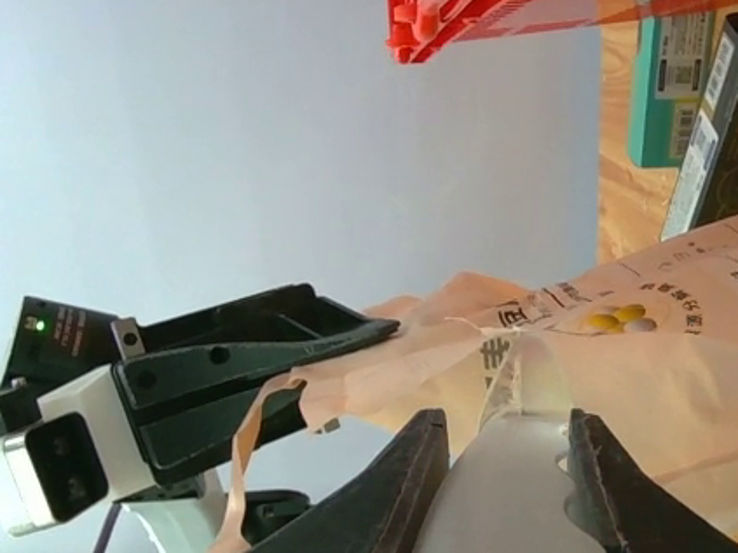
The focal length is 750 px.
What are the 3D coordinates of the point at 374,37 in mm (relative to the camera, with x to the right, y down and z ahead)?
(11, -266, 867)

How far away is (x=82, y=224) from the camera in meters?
0.934

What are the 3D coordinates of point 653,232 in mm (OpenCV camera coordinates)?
(274, -43, 691)

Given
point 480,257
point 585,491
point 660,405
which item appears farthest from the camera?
point 480,257

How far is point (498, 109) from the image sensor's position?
884 mm

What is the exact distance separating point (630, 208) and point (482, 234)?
22.1 centimetres

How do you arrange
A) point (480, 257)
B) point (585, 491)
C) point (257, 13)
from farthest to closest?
point (480, 257)
point (257, 13)
point (585, 491)

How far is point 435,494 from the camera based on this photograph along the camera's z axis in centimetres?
10.7

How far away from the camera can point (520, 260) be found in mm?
937

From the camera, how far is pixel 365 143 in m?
0.901

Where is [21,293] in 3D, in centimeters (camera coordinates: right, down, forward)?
(-39.7, 2.3, 95.9)

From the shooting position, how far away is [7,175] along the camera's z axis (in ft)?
3.018

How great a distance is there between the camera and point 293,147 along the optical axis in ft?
2.968

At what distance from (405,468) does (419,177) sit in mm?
821

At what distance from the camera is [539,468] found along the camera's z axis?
112 mm

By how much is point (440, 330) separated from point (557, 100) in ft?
2.160

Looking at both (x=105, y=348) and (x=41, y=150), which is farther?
(x=41, y=150)

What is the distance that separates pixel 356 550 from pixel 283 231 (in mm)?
866

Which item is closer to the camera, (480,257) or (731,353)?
(731,353)

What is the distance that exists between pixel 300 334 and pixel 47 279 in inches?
26.77

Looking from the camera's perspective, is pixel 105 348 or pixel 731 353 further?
pixel 105 348

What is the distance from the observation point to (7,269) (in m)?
0.951

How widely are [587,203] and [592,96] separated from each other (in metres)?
0.128
